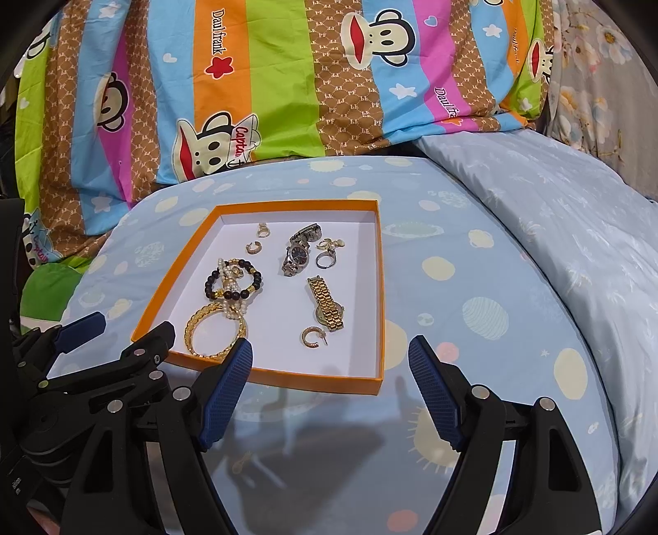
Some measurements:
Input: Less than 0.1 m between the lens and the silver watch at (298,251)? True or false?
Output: False.
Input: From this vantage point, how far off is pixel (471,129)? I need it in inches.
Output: 18.9 in.
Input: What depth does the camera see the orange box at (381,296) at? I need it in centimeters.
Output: 19.9 cm.
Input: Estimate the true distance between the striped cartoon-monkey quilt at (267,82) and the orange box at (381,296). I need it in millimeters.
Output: 536 mm.
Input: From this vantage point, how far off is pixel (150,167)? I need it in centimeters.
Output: 45.8 cm.
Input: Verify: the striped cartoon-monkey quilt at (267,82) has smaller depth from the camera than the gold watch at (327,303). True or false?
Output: False.
